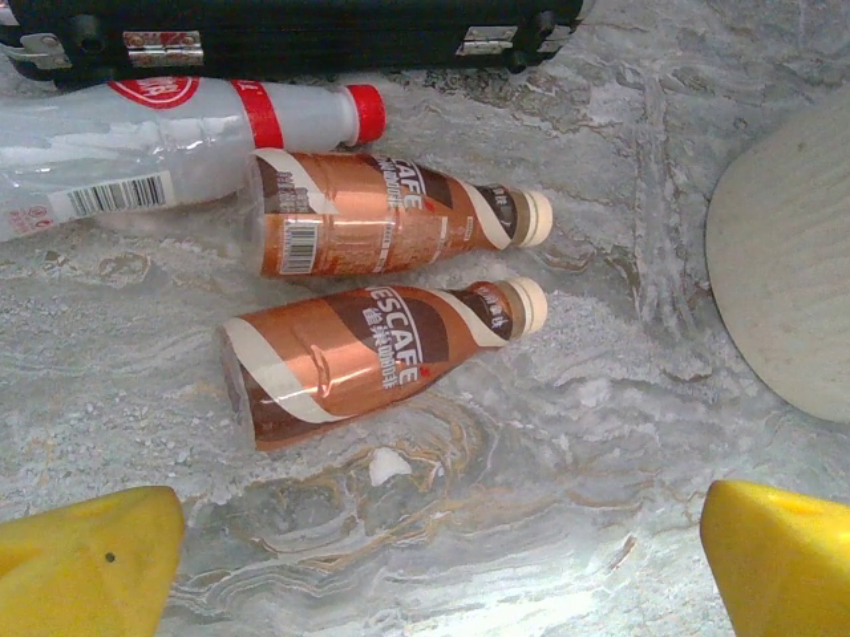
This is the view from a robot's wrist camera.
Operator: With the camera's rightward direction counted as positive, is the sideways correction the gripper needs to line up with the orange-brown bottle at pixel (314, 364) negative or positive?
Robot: negative
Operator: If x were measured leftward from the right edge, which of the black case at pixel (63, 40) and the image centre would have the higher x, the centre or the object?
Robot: the object
